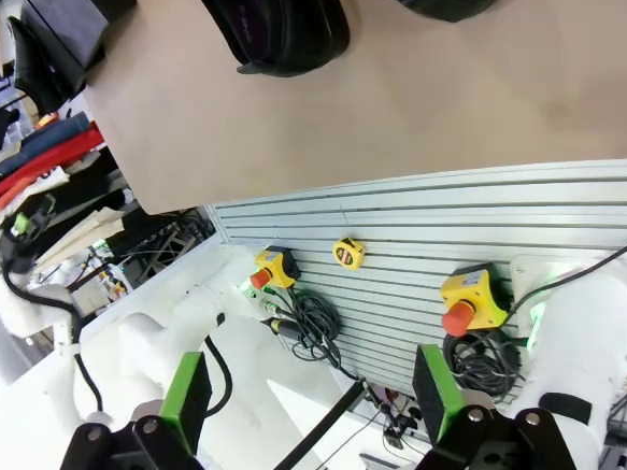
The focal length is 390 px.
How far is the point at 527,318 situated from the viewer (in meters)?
0.499

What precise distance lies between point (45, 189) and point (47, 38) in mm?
1094

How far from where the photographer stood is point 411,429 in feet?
2.805

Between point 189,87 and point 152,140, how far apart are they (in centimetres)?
24.3

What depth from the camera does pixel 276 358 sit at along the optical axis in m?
1.291

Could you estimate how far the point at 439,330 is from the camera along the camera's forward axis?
0.686 metres

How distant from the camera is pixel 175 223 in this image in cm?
353.5

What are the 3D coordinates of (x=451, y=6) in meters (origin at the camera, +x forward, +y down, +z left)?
(0.190, -0.133, -0.080)

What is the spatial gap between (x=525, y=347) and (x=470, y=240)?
0.662 ft

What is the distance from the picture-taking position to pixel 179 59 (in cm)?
52.3

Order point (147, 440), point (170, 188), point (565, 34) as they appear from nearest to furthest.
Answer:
point (147, 440)
point (565, 34)
point (170, 188)

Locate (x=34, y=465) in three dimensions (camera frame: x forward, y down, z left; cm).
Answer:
(101.4, 86.5, 105.4)

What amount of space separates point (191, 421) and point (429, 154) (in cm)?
30.9

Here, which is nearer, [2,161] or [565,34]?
[565,34]

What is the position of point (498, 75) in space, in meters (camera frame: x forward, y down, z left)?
(0.262, -0.123, -0.143)

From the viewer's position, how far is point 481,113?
0.290 metres

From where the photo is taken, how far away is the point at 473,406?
4.04 inches

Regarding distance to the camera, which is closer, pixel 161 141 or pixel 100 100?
pixel 161 141

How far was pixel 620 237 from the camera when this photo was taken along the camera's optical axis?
0.362 m

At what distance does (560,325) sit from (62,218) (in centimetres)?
191.2

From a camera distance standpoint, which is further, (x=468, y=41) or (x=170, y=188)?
(x=170, y=188)

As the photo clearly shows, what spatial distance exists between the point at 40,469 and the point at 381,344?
134.3 cm

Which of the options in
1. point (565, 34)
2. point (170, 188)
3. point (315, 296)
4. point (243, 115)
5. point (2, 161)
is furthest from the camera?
point (2, 161)
